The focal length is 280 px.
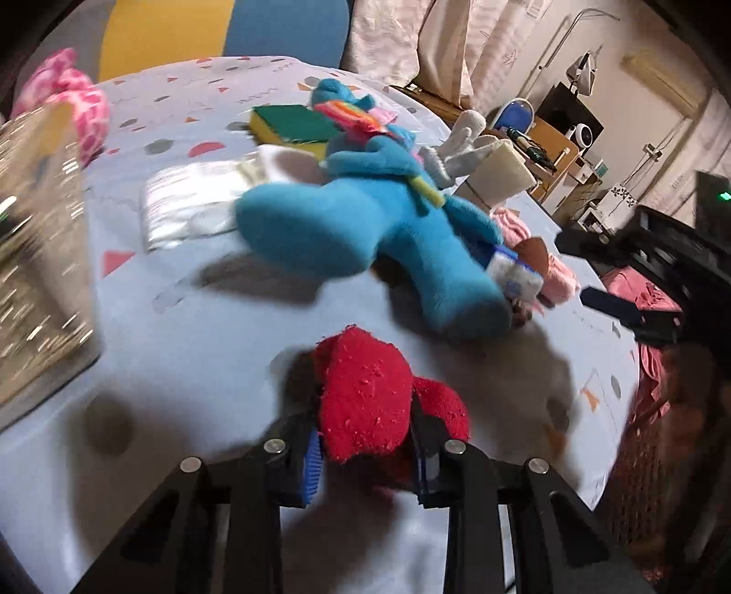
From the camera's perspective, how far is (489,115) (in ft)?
4.259

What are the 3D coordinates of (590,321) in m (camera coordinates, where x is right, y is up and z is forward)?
(0.298, -0.002, 0.280)

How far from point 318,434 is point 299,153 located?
0.730 feet

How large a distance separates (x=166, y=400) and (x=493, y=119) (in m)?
2.011

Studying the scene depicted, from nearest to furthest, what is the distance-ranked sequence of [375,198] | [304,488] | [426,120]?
[304,488] < [375,198] < [426,120]

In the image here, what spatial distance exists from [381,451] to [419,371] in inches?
3.15

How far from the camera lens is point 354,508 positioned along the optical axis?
102 mm

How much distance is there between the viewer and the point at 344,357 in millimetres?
97

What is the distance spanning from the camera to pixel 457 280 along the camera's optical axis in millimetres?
150

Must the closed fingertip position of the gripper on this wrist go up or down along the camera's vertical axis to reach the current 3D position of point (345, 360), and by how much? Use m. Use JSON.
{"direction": "up", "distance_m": 0.021}

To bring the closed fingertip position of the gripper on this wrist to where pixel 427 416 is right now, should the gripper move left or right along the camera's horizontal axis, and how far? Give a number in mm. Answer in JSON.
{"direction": "right", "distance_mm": 23}

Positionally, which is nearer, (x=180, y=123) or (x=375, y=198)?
(x=375, y=198)

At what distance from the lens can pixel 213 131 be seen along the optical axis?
23.1 centimetres

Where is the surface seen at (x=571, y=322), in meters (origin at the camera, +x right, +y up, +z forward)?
(0.238, -0.003, 0.256)

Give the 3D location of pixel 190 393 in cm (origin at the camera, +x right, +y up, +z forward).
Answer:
(-7.8, -3.3, 10.7)

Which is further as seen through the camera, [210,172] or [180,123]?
[180,123]

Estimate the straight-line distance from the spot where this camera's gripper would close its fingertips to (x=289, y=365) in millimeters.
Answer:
37

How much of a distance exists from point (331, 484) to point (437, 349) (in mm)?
101

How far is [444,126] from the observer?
21.16 inches

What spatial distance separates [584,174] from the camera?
134.1 cm

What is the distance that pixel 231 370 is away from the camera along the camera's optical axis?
0.120 meters

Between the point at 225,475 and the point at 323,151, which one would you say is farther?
the point at 323,151

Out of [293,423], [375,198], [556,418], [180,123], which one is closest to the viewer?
[293,423]

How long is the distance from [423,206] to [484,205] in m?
0.128

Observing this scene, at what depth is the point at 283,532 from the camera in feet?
0.285

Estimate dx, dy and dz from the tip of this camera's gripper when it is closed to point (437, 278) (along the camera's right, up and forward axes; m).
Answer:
(0.042, 0.058, 0.021)

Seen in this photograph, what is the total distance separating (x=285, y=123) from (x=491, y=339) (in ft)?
0.907
